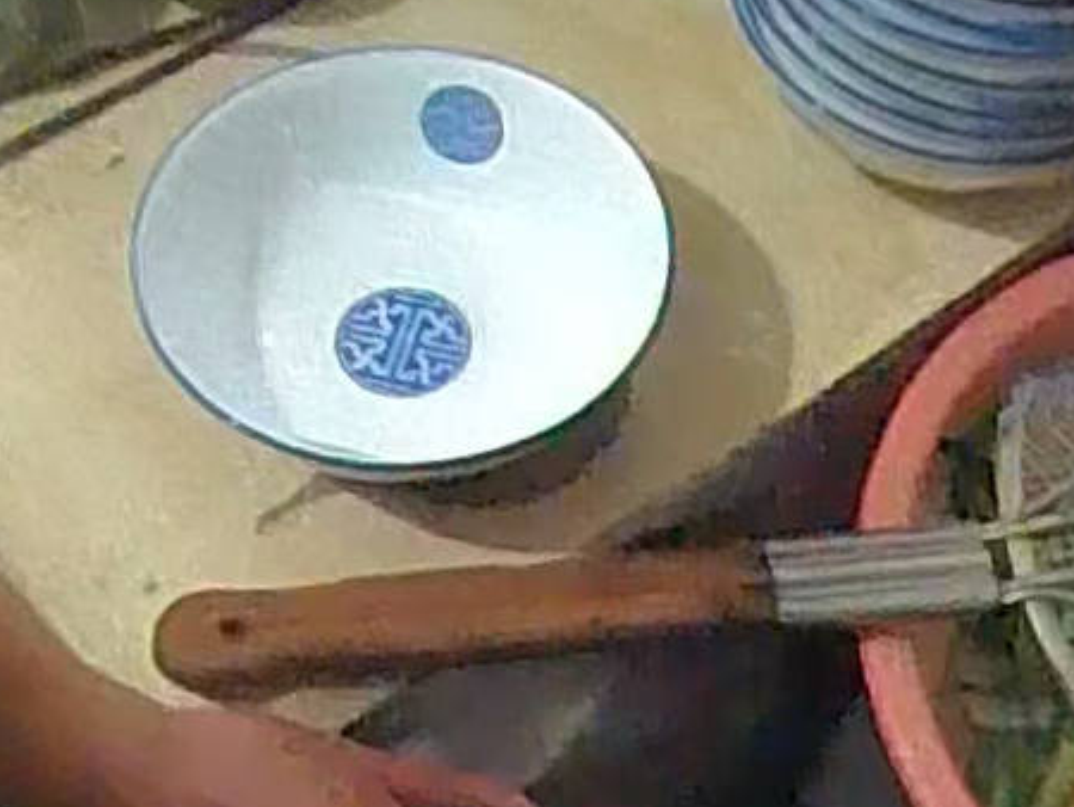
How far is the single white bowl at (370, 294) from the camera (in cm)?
74.7
